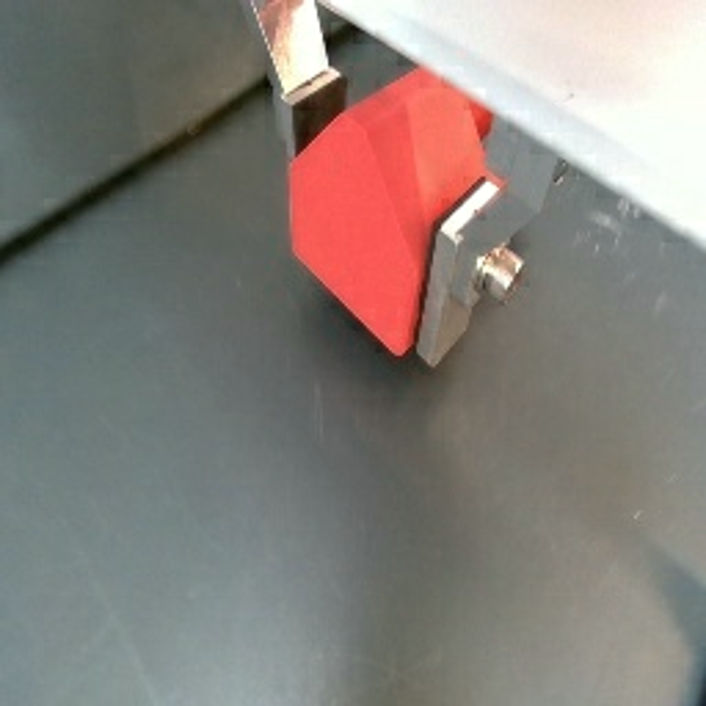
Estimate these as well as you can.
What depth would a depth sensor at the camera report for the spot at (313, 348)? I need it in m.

0.157 m

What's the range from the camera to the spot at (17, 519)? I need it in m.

0.129 m

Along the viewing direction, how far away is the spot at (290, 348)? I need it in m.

0.158 m

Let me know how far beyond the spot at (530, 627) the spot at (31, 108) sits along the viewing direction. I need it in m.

0.069 m

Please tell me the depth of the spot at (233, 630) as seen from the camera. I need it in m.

0.113 m

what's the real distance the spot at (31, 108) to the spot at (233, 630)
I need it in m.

0.181 m

